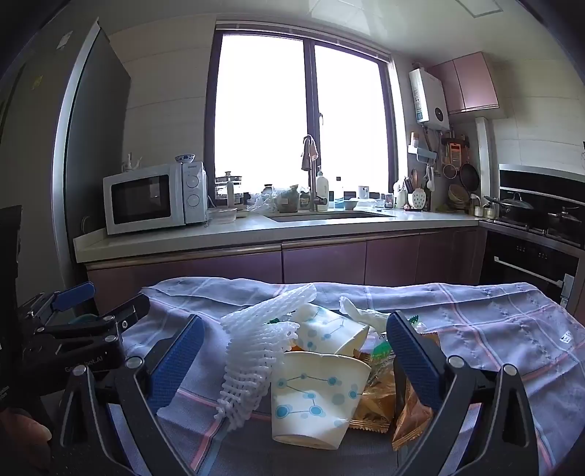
So how far away from us is the point at x=318, y=231 in this picture?
Options: 108.3 centimetres | 156.1 centimetres | 75.2 centimetres
=> 75.2 centimetres
Give me the depth of the point at x=238, y=417.
Options: 15.3 centimetres | 24.1 centimetres
=> 15.3 centimetres
Tell me how far into the scene the point at x=366, y=406 sits, measured from the camera.
Options: 16.1 centimetres | 9.6 centimetres
=> 16.1 centimetres
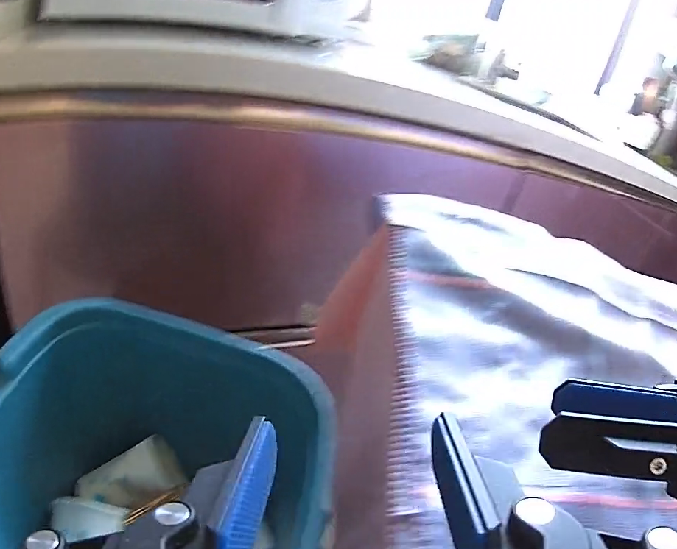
So how far away from us is the point at x=286, y=92 in this picture?
Options: 87.3 centimetres | 176.6 centimetres | 43.1 centimetres
=> 43.1 centimetres
Give me the depth of the point at x=158, y=43.
Options: 37.4 centimetres | 66.9 centimetres
=> 37.4 centimetres
Tell me how far into the scene the point at x=600, y=516 sits, measured from the camera.
Options: 14.5 centimetres | 3.9 centimetres | 6.0 centimetres | 9.4 centimetres
=> 14.5 centimetres
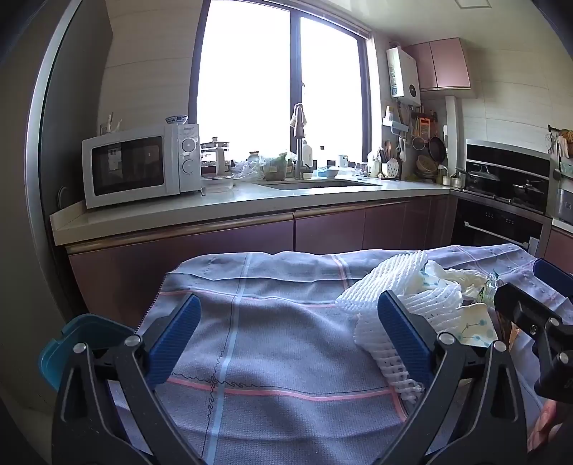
So how far away from us is the point at x=458, y=216 in this picture?
Options: 276.2 centimetres | 123.8 centimetres | 184.9 centimetres | 82.9 centimetres
=> 123.8 centimetres
Give me the depth of the point at x=322, y=253.
Options: 43.2 centimetres | 139.2 centimetres | 77.5 centimetres | 250.0 centimetres
=> 77.5 centimetres
Tell me how far into the scene the point at x=213, y=102 sits, measured from the camera.
Options: 106.1 centimetres | 47.2 centimetres | 159.1 centimetres | 70.8 centimetres
=> 106.1 centimetres
